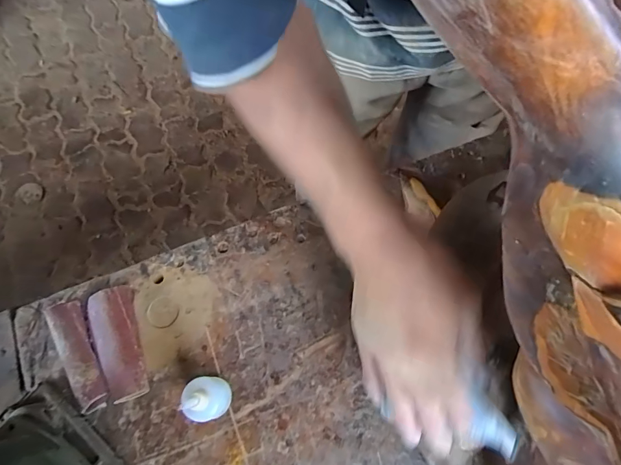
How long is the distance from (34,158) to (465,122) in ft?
4.575

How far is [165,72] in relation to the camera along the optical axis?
147.1cm

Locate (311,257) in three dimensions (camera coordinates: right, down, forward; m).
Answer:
(0.001, 0.028, 0.437)

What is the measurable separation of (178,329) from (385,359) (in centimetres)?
23.5

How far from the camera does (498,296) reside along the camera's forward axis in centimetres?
28.9

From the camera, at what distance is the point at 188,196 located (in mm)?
1265

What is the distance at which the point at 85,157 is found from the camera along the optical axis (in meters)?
1.328

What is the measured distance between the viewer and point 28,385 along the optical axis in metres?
0.406

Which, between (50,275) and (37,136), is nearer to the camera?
(50,275)

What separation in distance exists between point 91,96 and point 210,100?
0.449 meters

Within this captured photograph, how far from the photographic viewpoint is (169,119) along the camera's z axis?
54.63 inches

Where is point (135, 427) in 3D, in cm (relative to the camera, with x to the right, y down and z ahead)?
(-17.5, 19.5, 38.3)

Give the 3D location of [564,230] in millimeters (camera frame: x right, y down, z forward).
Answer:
(97, -1, 146)

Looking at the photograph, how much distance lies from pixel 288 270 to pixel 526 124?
319mm

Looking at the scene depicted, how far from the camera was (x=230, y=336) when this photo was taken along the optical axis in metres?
0.412

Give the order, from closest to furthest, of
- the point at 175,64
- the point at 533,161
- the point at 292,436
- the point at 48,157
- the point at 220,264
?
1. the point at 533,161
2. the point at 292,436
3. the point at 220,264
4. the point at 48,157
5. the point at 175,64

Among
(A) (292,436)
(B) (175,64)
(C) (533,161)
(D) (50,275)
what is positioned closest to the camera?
(C) (533,161)

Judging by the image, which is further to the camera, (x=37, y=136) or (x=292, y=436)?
(x=37, y=136)

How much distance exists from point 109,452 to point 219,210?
926 millimetres

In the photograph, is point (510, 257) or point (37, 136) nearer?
point (510, 257)

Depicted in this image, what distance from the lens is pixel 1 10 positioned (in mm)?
1596

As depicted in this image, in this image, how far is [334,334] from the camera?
1.333ft

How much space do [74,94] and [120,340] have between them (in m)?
1.395
